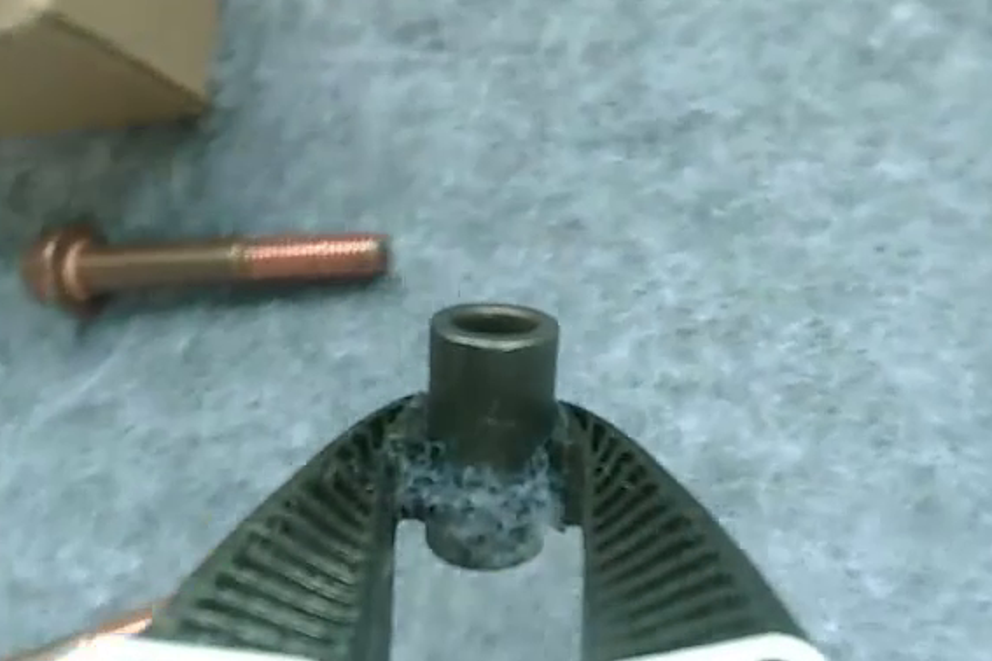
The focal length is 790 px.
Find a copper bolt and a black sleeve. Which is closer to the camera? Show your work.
Copper bolt: at (221, 263), depth ~ 16.2 cm
Black sleeve: at (490, 375), depth ~ 10.2 cm
Depths: 10.2 < 16.2
Closer: black sleeve
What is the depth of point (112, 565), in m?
0.17
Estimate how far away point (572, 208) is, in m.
0.16
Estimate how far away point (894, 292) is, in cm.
14.7
